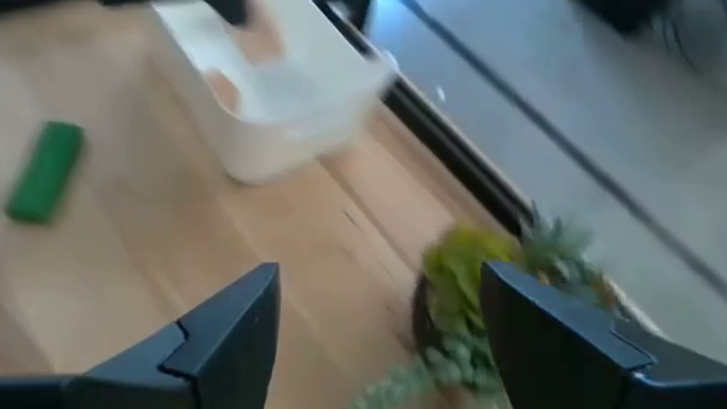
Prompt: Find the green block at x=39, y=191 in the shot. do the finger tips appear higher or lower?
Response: In the shot, the finger tips appear lower than the green block at x=39, y=191.

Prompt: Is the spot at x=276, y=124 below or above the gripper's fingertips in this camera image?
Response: The spot at x=276, y=124 appears above the gripper's fingertips in the camera image.

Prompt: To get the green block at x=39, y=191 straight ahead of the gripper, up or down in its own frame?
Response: Go down.

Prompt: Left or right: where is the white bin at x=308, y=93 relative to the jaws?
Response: Going by the photo, left.

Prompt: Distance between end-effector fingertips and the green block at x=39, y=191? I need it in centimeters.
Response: roughly 28.5 cm

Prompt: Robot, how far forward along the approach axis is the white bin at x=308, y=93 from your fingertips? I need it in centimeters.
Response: Roughly 33.3 cm.

